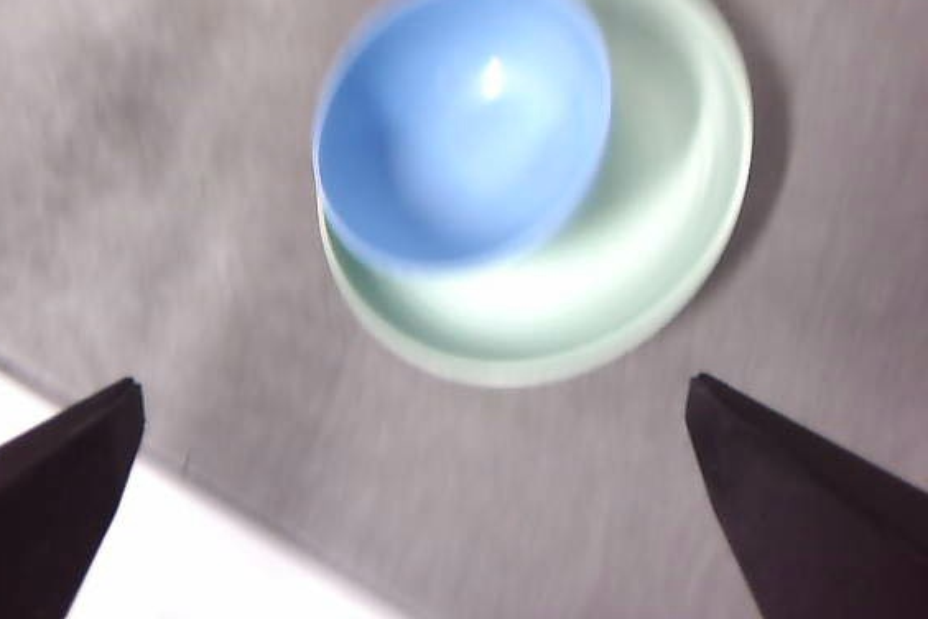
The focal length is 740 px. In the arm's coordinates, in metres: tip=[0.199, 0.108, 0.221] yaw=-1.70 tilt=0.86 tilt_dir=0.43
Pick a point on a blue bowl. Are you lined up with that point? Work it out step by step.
Blue bowl: at (461, 125)
Spot straight below the gripper: (687, 444)
Error right in the picture ≈ -0.089 m
Error up in the picture ≈ 0.151 m
Picture right, in the arm's axes = (cos(yaw), sin(yaw)) = (cos(-1.70), sin(-1.70)) = (-0.129, -0.992)
Picture up, in the arm's axes = (-sin(yaw), cos(yaw)) = (0.992, -0.129)
Move = error right * picture right + error up * picture up = -0.089 * (-0.129, -0.992) + 0.151 * (0.992, -0.129) = (0.161, 0.069) m
Goal = tip + move = (0.199, 0.108) + (0.161, 0.069) = (0.360, 0.177) m
Length of the move = sqrt(0.161^2 + 0.069^2) = 0.175 m
Lined up (within 0.02 m)? 0.175 >= 0.02, so no
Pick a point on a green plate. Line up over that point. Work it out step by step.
Green plate: at (538, 318)
Spot straight below the gripper: (687, 444)
Error right in the picture ≈ -0.055 m
Error up in the picture ≈ 0.052 m
Picture right, in the arm's axes = (cos(yaw), sin(yaw)) = (cos(-1.70), sin(-1.70)) = (-0.129, -0.992)
Picture up, in the arm's axes = (-sin(yaw), cos(yaw)) = (0.992, -0.129)
Move = error right * picture right + error up * picture up = -0.055 * (-0.129, -0.992) + 0.052 * (0.992, -0.129) = (0.059, 0.048) m
Goal = tip + move = (0.199, 0.108) + (0.059, 0.048) = (0.258, 0.156) m
Length of the move = sqrt(0.059^2 + 0.048^2) = 0.076 m
Lined up before the move (within 0.02 m)? 0.076 >= 0.02, so no
